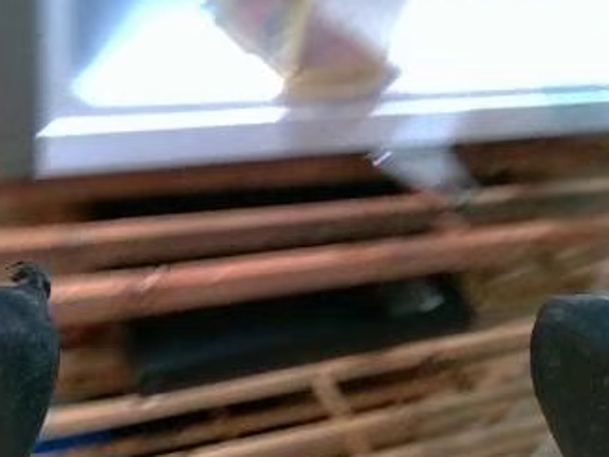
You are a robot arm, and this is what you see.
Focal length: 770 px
[INFO] sensor-to-spot at pixel 379,235 distance: 366 mm.
[INFO] distance from camera to the spot at pixel 386,208: 364 mm.
[INFO] the fridge floor located at 514,49 camera depth: 417 mm.
[INFO] the spot at pixel 223,240 z-depth: 330 mm.
